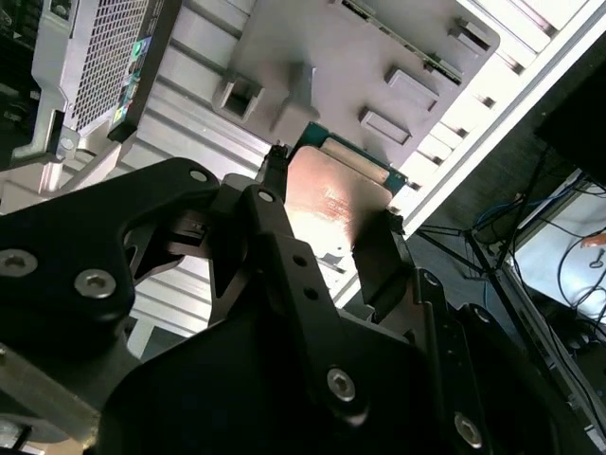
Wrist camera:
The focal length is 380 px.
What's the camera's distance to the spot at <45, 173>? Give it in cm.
26.8
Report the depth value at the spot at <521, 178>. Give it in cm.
135.5
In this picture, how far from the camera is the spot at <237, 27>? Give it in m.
0.359
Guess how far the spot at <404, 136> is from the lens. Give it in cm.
40.2
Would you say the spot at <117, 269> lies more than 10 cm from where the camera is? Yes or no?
no
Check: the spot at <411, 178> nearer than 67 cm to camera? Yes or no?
yes
